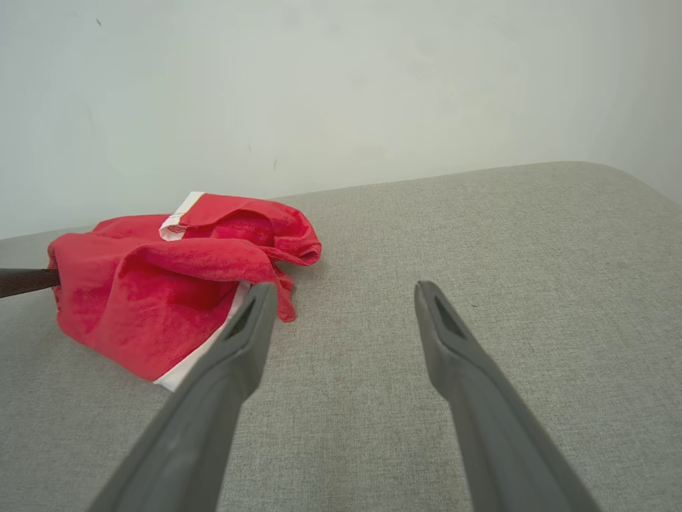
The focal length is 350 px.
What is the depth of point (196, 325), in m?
0.23
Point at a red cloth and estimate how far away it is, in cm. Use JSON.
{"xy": [143, 294], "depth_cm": 22.2}
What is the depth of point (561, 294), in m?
0.25
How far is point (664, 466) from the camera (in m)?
0.16
